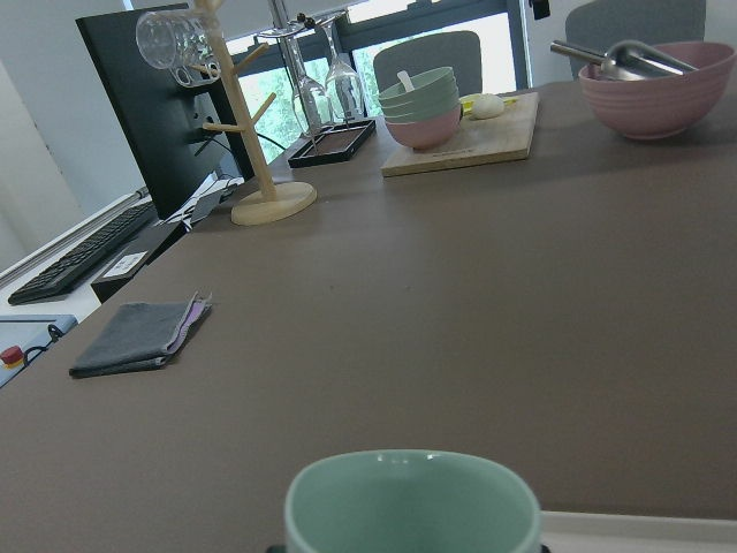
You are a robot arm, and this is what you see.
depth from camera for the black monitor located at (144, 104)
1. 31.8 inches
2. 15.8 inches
1.
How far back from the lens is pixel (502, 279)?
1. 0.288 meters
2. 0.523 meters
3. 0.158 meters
2.
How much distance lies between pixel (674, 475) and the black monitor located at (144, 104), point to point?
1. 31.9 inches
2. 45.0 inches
1.
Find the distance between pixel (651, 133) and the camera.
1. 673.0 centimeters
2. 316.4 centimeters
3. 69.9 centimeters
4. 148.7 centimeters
3.
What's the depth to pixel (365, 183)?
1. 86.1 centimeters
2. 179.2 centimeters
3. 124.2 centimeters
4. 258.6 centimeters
1.
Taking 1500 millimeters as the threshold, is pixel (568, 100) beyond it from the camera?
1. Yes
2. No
2.
